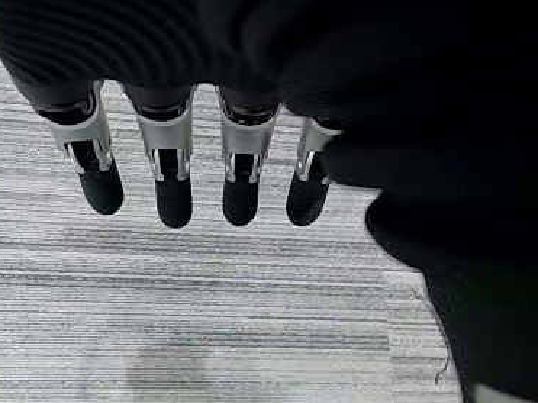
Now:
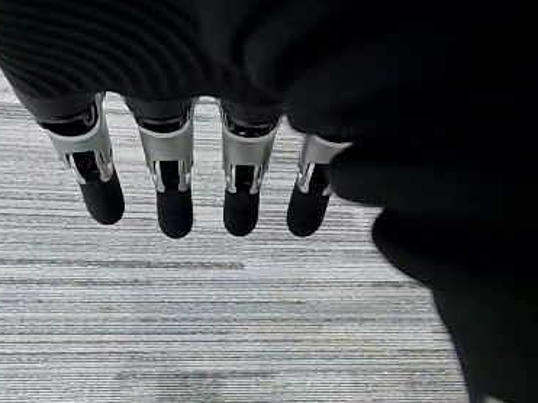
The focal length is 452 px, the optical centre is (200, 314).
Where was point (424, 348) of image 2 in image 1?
hidden
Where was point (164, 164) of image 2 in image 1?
on the gripper
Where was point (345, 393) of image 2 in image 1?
hidden
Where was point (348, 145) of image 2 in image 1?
on the gripper
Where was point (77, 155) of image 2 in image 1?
on the gripper
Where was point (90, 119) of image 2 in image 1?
on the gripper
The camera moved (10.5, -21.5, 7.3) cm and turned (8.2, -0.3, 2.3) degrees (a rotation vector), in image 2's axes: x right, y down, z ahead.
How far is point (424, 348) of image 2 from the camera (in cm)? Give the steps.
In image 1: hidden, so can't triangulate
Depth: about 66.5 cm
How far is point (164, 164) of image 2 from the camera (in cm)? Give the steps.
In image 1: it moves with the camera, so can't triangulate
Depth: about 16.3 cm
